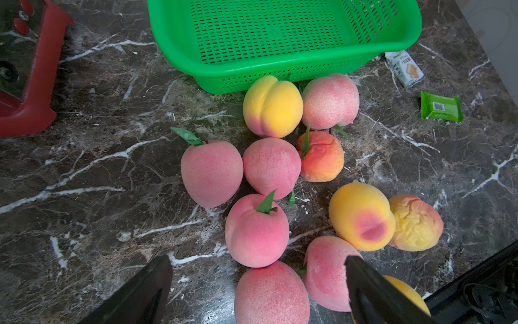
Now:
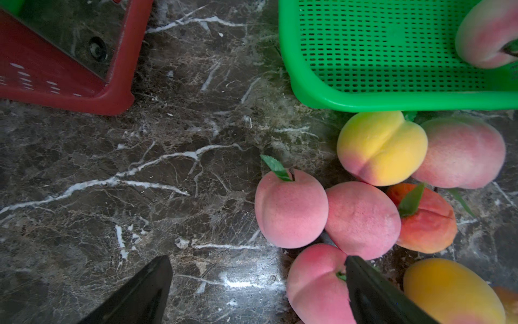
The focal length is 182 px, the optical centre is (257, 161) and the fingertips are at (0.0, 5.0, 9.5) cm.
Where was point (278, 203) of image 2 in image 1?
[191, 161]
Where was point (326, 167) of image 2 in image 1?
[247, 139]
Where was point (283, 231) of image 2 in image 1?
[200, 182]
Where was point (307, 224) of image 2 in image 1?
[217, 170]
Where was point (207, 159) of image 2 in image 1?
[138, 155]
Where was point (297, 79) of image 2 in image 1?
[181, 67]
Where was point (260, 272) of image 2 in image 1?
[205, 242]
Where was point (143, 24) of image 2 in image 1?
[57, 50]
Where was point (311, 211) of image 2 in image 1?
[218, 160]
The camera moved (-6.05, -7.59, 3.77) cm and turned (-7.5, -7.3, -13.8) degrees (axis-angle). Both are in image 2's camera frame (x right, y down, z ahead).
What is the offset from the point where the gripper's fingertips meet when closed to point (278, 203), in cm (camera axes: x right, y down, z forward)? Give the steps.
Same point in image 1: (191, 161)
Lens distortion: small
Without the rotation = (191, 161) rotated by (7.5, 7.3, 13.8) degrees = (220, 125)
Parallax in y = 125 - 203 = -78 px
Pixels from centre = 125 - 161 = -36 px
Depth = (focal length * move down - pixels from centre * move ahead) / parallax = (182 * (-7.59) - (-36) * 3.77) / (-78) = (-1381.38 - (-135.72)) / (-78) = -1245.66 / (-78) = 16.0 cm
Right of the camera ~ 1.8 cm
Down from the camera ~ 3.5 cm
From the fingertips = (right, down, depth) - fingertips = (1.8, 3.5, 16.0) - (0.0, 5.0, 9.5) = (1.8, -1.5, 6.5) cm
Between the fingers? no
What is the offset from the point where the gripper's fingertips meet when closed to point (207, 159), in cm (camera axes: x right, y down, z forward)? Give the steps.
Same point in image 1: (138, 155)
Lens distortion: small
Without the rotation = (138, 155) rotated by (7.5, 7.3, 13.8) degrees = (174, 108)
Parallax in y = 108 - 159 = -51 px
Pixels from centre = 108 - 161 = -53 px
Depth = (focal length * move down - pixels from centre * move ahead) / parallax = (182 * (-7.59) - (-53) * 3.77) / (-51) = (-1381.38 - (-199.81)) / (-51) = -1181.57 / (-51) = 23.2 cm
Right of the camera = (x - centre x) * depth / focal length = (207 - 257) * 23.2 / 182 = -6.4 cm
Down from the camera = (y - centre y) * depth / focal length = (159 - 161) * 23.2 / 182 = -0.3 cm
From the fingertips = (right, down, depth) - fingertips = (-6.4, -0.3, 23.2) - (0.0, 5.0, 9.5) = (-6.4, -5.3, 13.7) cm
Between the fingers? no
